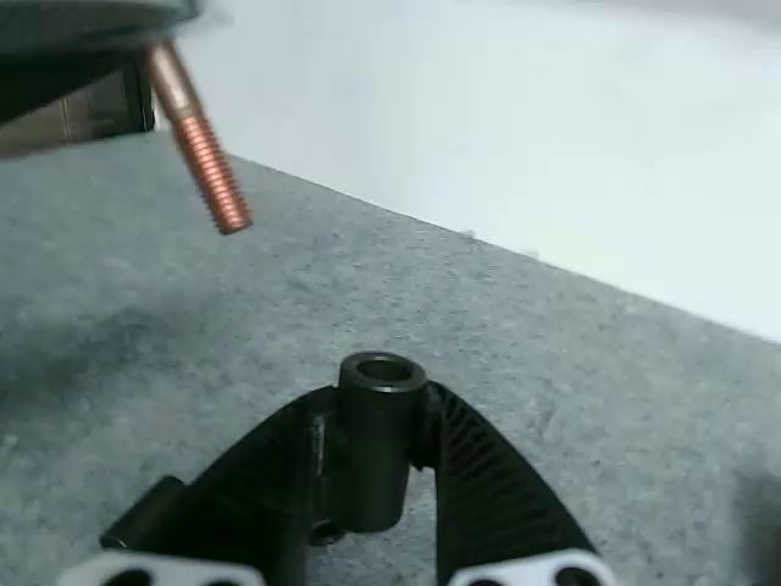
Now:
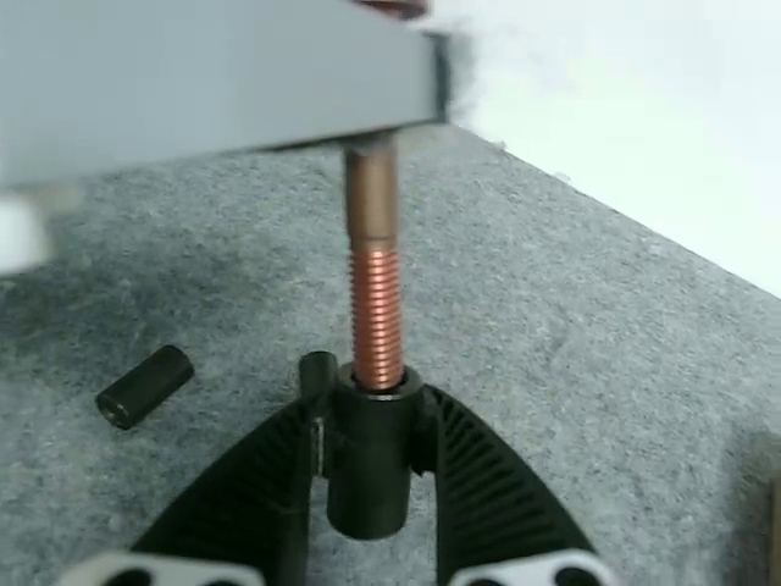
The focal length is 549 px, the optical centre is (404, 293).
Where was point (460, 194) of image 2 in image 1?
[436, 285]
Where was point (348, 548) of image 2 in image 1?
out of view
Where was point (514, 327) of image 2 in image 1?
[503, 407]
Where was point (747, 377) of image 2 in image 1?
[742, 423]
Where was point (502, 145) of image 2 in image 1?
[471, 234]
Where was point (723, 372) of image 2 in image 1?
[716, 421]
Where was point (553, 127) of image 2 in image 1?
[513, 211]
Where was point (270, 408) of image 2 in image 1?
hidden
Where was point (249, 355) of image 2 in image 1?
hidden
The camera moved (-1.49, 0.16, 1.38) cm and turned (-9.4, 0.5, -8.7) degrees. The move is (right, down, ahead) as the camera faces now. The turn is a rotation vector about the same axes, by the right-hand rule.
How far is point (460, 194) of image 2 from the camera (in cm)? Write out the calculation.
Same point in image 1: (436, 285)
Lens distortion: small
Without the rotation = (436, 285) rotated by (9.4, -0.5, 8.7) degrees = (439, 199)
Parallax in x = 439 − 460 = -21 px
Pixels from centre = 439 − 404 = 35 px
Depth = (focal length × move right − pixels from centre × move ahead) ÷ parallax = (549 × (-1.49) − 35 × 1.38) ÷ (-21) = (-818.01 − 48.3) ÷ (-21) = -866.31 ÷ (-21) = 41.3 cm
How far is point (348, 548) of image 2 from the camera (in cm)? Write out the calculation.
Same point in image 1: out of view, so can't triangulate
Depth by eye ≈ 19.8 cm
